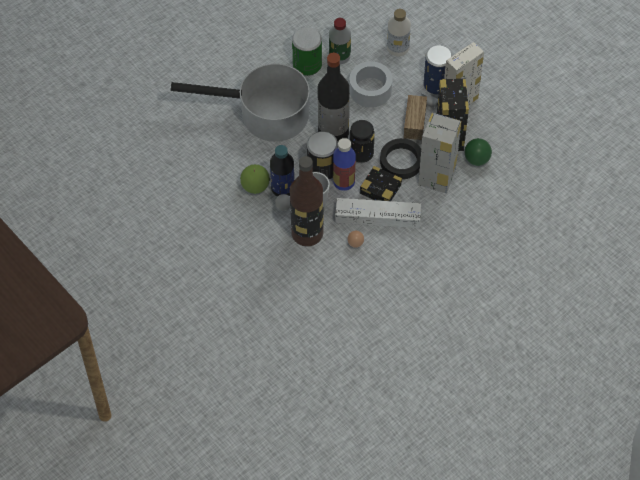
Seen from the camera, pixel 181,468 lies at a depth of 3.61 m.
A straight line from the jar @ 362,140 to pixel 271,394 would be 0.66 m long.
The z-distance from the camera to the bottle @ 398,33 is 4.11 m.
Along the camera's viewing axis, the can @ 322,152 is 3.91 m out.
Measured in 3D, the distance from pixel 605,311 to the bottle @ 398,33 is 0.88 m.
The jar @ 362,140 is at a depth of 3.94 m.
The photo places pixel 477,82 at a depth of 4.05 m.
